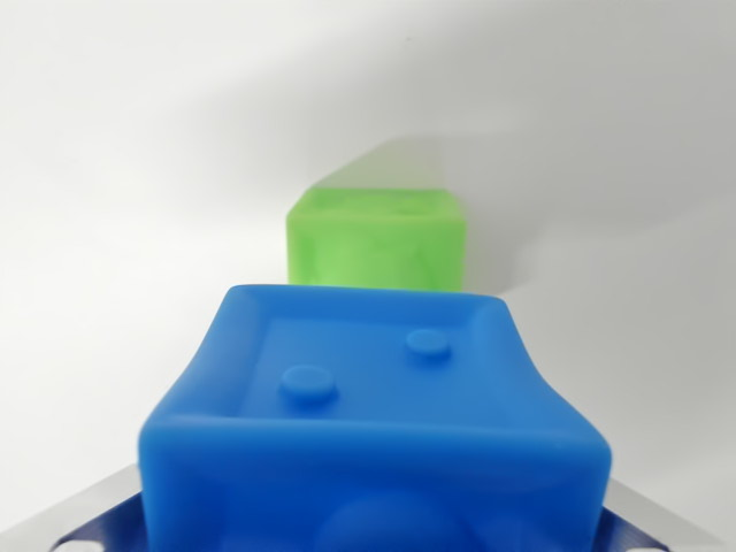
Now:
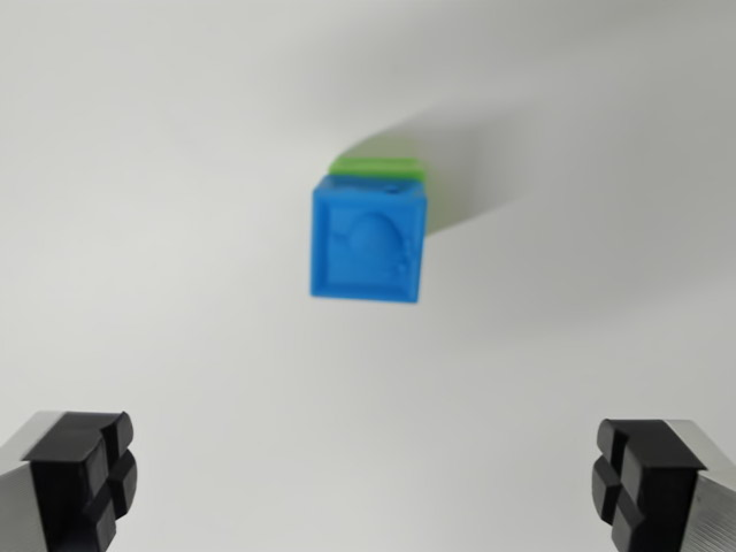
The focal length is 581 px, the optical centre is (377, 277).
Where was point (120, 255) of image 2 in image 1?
out of view
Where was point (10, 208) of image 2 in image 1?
out of view
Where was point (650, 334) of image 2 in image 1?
out of view
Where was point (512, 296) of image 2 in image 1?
[597, 407]
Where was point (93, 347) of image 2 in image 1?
out of view
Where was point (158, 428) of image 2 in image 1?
out of view
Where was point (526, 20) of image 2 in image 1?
out of view
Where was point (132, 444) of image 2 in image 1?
out of view
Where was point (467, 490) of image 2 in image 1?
out of view
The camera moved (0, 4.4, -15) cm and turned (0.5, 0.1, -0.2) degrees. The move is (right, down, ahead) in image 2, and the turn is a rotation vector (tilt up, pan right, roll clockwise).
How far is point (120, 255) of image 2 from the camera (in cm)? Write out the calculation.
Match in image 1: out of view, so can't triangulate
Estimated depth ≈ 38.7 cm
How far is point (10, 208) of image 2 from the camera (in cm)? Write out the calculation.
Match in image 1: out of view, so can't triangulate
Estimated depth ≈ 37.8 cm
